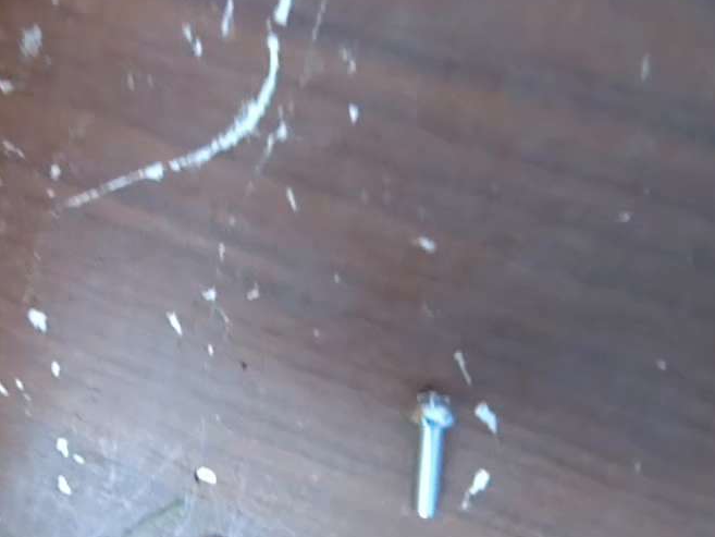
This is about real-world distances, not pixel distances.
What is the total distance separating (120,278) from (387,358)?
0.191ft

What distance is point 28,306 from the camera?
15.0 cm

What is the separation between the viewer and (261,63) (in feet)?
0.48

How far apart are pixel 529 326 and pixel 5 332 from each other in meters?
0.11

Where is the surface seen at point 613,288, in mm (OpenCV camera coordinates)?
(47, 4, 155)

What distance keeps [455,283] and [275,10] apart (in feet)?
0.20

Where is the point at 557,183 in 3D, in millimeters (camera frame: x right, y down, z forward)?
(36, -15, 152)

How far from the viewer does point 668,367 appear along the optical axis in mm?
157

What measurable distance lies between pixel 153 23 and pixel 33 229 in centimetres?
4.7

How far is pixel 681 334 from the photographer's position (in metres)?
0.16

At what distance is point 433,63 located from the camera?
14.8cm

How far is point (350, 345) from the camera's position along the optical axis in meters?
0.15

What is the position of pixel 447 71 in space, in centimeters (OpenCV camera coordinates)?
(1.6, -3.5, 14.8)

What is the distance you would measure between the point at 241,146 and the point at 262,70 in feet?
0.05

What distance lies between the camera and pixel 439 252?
0.500 ft

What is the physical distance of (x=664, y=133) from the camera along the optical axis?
0.15 m

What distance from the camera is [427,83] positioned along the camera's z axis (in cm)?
14.9

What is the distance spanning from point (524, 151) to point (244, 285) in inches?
2.33
